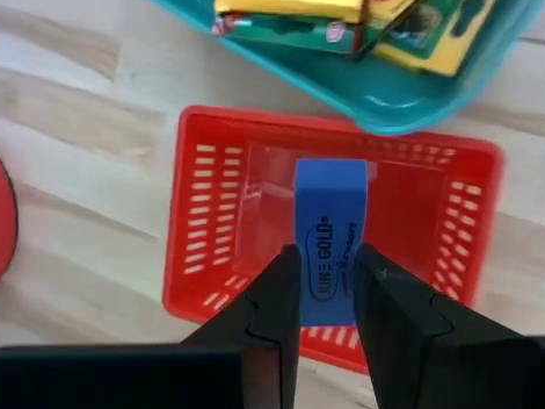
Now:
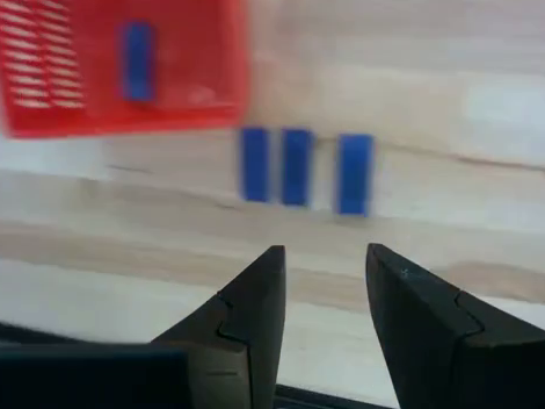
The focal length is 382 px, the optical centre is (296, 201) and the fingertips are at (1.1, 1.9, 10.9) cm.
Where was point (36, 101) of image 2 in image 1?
[195, 266]
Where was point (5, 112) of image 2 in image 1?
[168, 283]
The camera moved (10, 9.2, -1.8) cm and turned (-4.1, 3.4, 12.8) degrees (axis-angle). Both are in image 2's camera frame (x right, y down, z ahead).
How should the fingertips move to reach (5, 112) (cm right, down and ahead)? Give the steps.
Same point in image 1: (168, 283)
Lens distortion: small
Without the rotation = (168, 283) rotated by (4.1, -3.4, -12.8) degrees = (163, 285)
Shift in y = 285 - 112 = 173 px
Pixels from centre = 285 - 201 = 84 px
Depth = (focal length × move down - pixels from centre × move ahead) / shift = (382 × 9.2 - 84 × (-1.8)) / 173 = (3514.4 - (-151.2)) / 173 = 3665.6 / 173 = 21.2 cm
Right of the camera ≈ -16.4 cm
Down from the camera ≈ -5.0 cm
Offset = (right, down, depth) - fingertips = (-16.4, -5.0, 21.2) - (1.1, 1.9, 10.9) = (-17.5, -6.9, 10.3) cm
Between the fingers? no
